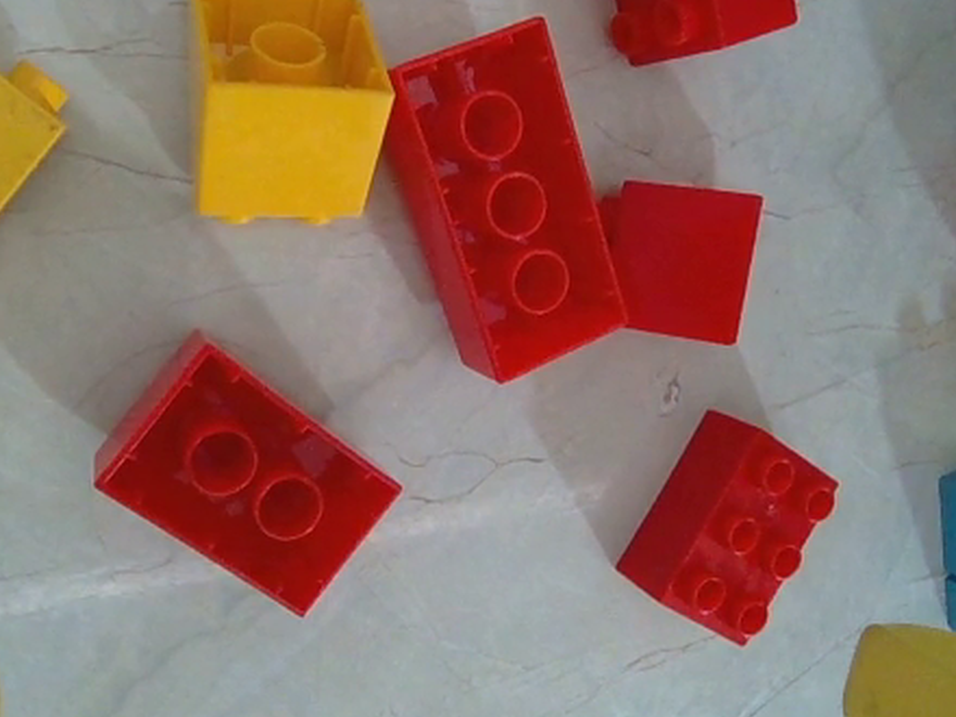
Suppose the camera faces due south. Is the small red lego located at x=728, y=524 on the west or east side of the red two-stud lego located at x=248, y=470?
west
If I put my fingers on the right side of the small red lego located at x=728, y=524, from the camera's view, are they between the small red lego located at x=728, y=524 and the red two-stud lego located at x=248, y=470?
no
